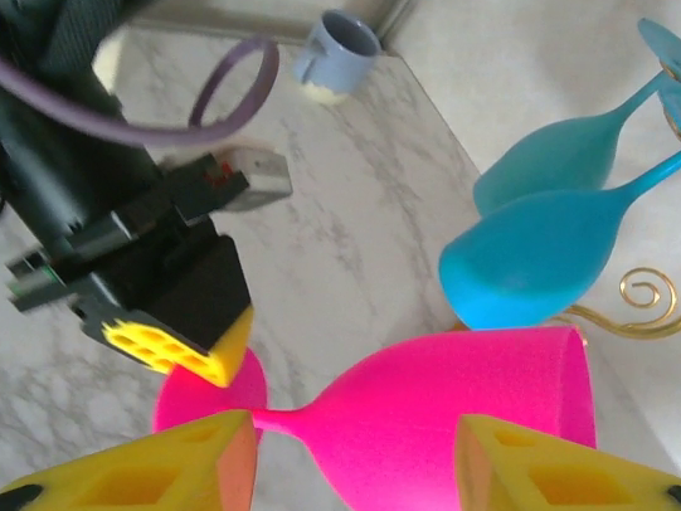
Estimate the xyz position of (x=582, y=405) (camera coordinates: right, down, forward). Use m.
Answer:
(0.090, 0.056, 0.182)

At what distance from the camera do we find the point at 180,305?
20.2 cm

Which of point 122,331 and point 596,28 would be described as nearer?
point 122,331

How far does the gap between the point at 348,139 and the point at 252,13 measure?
0.259 m

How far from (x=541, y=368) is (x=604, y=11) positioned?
0.645 meters

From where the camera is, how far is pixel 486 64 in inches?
29.54

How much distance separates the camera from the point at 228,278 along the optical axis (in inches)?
8.82

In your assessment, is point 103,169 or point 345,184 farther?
point 345,184

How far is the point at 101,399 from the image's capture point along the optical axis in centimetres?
35.8

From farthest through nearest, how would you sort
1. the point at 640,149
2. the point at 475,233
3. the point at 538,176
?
the point at 640,149, the point at 538,176, the point at 475,233

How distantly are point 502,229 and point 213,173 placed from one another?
18.0 cm

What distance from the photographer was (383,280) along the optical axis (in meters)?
0.561

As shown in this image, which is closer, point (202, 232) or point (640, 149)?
point (202, 232)

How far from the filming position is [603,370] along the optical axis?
68.4 centimetres

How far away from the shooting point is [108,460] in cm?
7.3

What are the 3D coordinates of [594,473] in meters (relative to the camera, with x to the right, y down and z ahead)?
(0.036, 0.031, 0.069)

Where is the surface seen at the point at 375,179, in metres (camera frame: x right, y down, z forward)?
(0.047, -0.100, 0.650)

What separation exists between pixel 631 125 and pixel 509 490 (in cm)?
68.0

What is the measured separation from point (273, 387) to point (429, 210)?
349mm

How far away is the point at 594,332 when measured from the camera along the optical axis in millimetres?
703

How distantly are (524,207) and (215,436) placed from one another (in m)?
0.260

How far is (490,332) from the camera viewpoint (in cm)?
16.9

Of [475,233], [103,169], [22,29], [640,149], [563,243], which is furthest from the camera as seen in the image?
[640,149]
